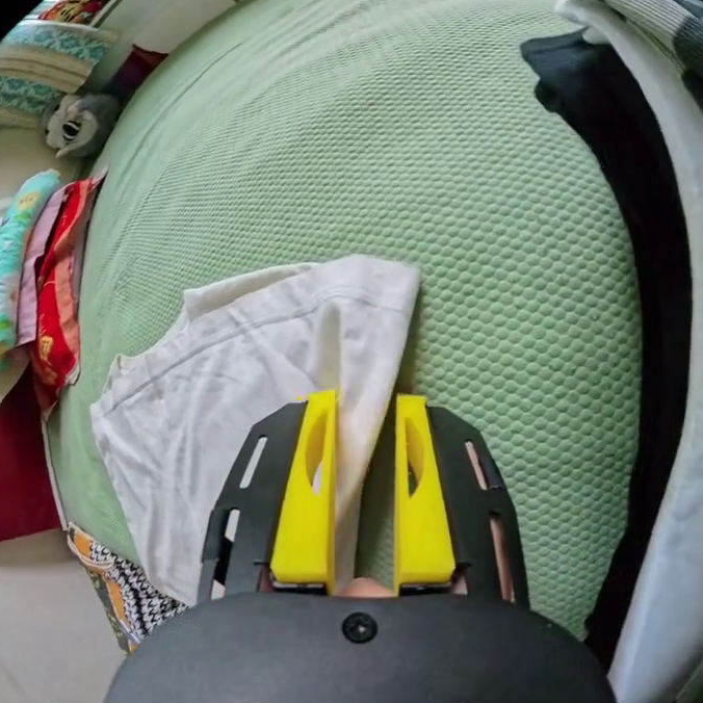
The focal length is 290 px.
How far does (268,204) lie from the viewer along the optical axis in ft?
0.756

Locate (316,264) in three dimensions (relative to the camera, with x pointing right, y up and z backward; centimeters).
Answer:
(-2.4, 6.0, -20.0)

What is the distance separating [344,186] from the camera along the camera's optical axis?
7.86 inches

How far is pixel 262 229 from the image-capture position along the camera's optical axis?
23.0 centimetres

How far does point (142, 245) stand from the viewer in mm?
341

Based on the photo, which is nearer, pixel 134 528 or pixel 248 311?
pixel 248 311

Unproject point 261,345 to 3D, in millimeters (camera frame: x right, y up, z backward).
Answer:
(-69, 6, -220)

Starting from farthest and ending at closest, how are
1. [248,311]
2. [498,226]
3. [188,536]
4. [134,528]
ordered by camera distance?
[134,528], [188,536], [248,311], [498,226]

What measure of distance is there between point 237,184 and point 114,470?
0.442 metres

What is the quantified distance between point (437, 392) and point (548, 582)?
14.0 centimetres

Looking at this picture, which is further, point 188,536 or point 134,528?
point 134,528

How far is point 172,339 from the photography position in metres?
0.278

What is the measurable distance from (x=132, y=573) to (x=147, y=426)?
0.593 m

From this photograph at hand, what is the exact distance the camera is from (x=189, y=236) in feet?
0.919

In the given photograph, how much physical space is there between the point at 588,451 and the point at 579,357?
0.051 m

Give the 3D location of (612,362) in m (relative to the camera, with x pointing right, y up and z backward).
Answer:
(0.134, 0.001, -0.115)

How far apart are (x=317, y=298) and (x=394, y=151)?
0.395 feet

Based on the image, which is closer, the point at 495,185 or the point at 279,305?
the point at 495,185

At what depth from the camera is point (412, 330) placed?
169 mm

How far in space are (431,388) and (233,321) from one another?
0.170m

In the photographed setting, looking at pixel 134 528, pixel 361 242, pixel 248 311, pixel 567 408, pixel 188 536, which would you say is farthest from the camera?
pixel 134 528

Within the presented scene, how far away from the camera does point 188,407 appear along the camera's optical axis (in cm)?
26.1

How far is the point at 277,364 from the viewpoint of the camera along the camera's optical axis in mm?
212
